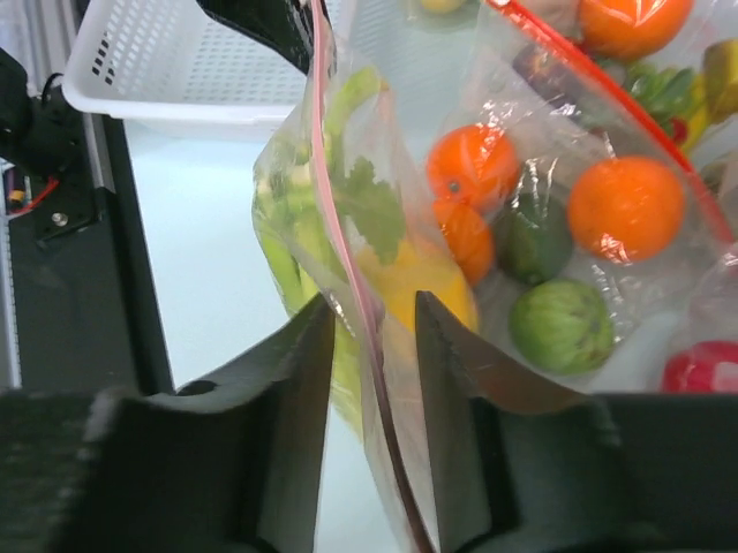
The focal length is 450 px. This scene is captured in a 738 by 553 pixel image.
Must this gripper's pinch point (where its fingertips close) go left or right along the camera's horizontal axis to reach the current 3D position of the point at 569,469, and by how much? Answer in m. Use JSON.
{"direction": "right", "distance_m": 0.020}

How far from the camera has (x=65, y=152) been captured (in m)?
0.473

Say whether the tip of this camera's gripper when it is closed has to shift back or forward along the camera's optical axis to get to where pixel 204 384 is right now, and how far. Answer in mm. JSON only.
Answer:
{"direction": "back", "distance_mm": 68}

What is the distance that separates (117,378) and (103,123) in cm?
30.8

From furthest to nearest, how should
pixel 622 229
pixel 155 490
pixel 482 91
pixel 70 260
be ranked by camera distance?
1. pixel 70 260
2. pixel 482 91
3. pixel 622 229
4. pixel 155 490

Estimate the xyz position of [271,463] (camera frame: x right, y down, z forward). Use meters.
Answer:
(-0.022, 0.035, 0.079)

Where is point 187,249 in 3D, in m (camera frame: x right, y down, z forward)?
(-0.208, -0.023, 0.446)

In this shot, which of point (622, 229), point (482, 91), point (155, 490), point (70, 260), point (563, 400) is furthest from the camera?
point (70, 260)

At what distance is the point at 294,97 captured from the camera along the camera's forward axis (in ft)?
1.610

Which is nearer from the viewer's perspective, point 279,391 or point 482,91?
point 279,391

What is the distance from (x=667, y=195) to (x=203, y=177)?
0.427 metres

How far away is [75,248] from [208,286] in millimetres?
163

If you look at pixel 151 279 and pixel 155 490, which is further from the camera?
pixel 151 279

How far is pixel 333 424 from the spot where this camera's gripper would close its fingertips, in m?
0.254

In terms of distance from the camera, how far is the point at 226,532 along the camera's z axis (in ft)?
0.200

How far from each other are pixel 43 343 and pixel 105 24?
32.5 centimetres

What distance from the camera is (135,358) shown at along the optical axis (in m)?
0.412

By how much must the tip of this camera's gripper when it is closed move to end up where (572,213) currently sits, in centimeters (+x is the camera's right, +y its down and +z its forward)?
(13.4, -5.9, 17.8)

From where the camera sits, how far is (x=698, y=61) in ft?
1.094

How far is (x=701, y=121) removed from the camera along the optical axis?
1.103ft

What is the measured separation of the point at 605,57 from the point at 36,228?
0.574 meters

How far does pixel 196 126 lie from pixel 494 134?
0.971 ft

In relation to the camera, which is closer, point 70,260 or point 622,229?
point 622,229

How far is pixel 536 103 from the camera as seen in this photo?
343mm

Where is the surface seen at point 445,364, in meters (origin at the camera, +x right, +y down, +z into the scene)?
(0.013, 0.022, 0.105)

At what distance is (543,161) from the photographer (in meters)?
0.358

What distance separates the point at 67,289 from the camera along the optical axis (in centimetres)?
44.0
